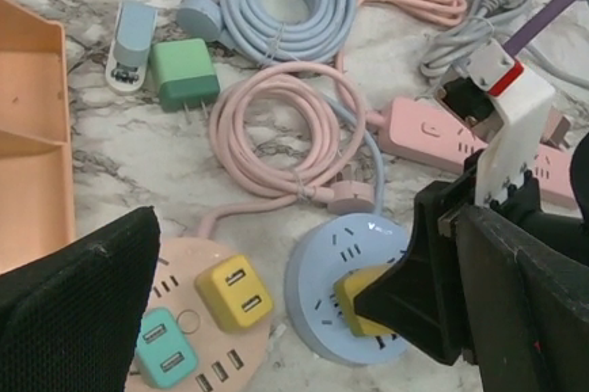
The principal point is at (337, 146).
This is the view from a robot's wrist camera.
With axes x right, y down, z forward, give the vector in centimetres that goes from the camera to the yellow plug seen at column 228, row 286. -6.2, 8.2, 34.0
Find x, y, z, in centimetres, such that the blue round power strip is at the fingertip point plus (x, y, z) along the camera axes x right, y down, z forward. 2.6, 5.2, 28.7
